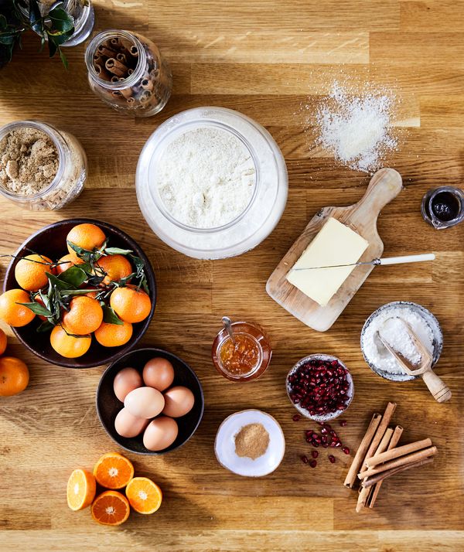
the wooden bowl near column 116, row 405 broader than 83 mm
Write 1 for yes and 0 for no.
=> 1
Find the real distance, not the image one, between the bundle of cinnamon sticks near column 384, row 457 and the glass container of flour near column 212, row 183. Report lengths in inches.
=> 18.6 in or so.
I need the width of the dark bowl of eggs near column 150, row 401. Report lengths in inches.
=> Best guess: 6.1 in.
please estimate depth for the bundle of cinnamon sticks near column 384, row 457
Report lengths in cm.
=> It's about 113.8 cm away.
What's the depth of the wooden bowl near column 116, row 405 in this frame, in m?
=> Estimated at 1.139 m.
